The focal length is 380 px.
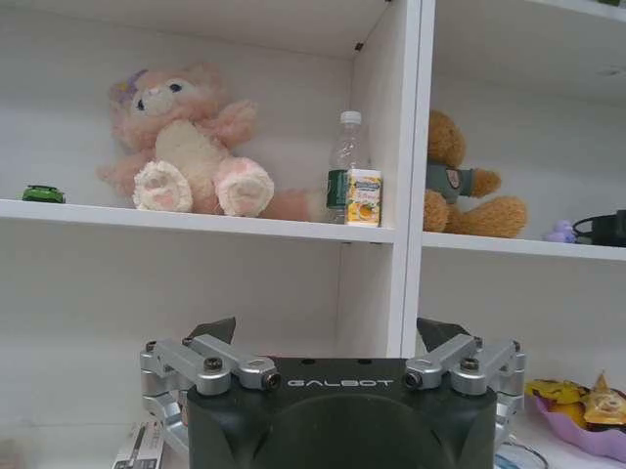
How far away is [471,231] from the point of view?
0.57m

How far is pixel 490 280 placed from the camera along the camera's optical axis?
772 mm

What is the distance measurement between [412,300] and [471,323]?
1.175 ft

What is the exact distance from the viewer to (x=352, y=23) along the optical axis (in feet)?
1.96

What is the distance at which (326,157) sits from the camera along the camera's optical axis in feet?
2.31

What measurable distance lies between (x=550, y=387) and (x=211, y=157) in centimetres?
72.7

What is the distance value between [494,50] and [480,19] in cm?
10.0

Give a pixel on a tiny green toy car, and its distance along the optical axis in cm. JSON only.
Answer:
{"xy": [43, 193], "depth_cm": 44.2}

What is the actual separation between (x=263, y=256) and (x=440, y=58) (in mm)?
474

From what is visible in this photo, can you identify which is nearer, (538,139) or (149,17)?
(149,17)

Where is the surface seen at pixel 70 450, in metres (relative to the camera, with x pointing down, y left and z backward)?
(0.305, 0.341, -0.549)

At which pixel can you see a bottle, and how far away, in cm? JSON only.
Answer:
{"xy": [347, 166], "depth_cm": 56.4}

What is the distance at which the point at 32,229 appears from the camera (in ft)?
2.00

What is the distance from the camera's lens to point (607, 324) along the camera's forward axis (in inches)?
32.72

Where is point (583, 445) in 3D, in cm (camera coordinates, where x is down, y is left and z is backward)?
(34.7, -46.1, -64.4)

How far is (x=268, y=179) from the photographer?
489 mm

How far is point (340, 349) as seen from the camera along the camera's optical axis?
26.11 inches

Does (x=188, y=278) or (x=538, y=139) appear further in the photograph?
(x=538, y=139)
